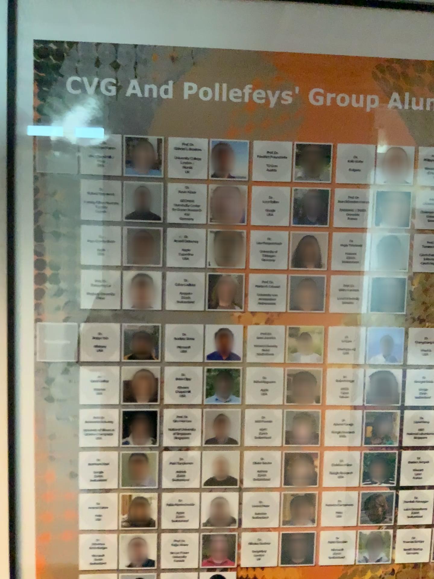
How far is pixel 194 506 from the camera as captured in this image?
36.1 inches

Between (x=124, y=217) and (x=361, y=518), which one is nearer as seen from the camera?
(x=124, y=217)

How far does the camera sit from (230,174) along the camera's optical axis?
876mm

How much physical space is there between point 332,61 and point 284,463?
2.46ft

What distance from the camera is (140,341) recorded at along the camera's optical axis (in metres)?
0.89

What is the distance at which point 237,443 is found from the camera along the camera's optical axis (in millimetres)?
913

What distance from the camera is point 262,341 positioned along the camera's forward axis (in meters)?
0.90

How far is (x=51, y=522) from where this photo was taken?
2.96 feet

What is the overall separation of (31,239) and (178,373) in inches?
14.1

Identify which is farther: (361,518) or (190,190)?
(361,518)

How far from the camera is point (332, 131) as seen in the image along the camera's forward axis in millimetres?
882

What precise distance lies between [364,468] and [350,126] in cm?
64

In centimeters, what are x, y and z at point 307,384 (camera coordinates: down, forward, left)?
(19, 91, -17)

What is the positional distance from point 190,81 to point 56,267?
16.0 inches

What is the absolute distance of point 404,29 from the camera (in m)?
0.88

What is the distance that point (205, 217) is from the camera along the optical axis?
879 millimetres

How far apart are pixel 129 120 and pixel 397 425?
757 mm

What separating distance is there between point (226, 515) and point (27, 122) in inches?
31.8

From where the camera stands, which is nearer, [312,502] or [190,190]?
[190,190]

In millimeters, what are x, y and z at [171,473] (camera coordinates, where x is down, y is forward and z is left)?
(355, 909, 83)

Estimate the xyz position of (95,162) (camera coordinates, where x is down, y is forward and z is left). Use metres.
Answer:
(-0.21, 0.86, 0.21)
